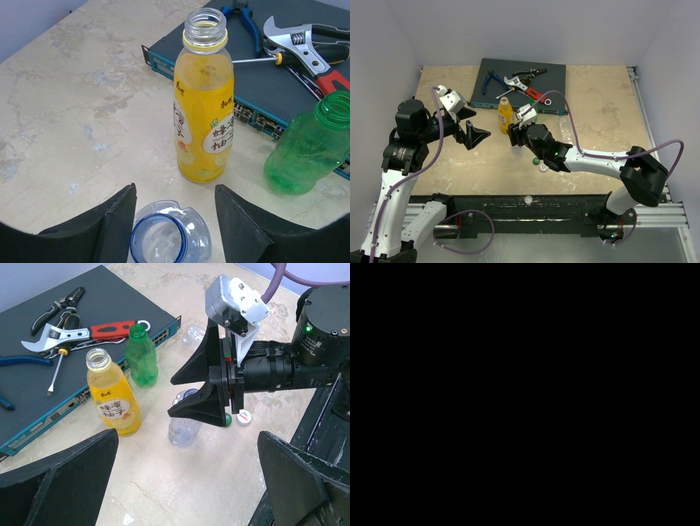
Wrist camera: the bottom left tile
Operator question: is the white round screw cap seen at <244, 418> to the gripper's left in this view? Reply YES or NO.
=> NO
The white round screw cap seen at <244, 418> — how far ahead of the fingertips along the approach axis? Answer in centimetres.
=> Roughly 22.4 cm ahead of the tips.
